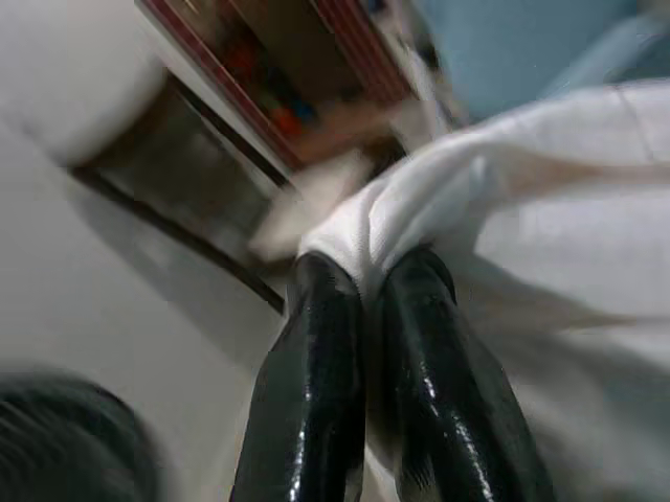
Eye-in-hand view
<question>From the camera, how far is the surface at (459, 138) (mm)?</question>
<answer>101 millimetres</answer>
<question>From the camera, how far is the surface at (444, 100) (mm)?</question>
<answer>888 millimetres</answer>
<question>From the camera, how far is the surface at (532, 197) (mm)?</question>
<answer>105 millimetres</answer>
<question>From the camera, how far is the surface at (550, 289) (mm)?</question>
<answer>102 millimetres</answer>
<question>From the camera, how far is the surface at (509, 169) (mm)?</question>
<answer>102 millimetres</answer>
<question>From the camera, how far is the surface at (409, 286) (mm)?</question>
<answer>75 millimetres</answer>
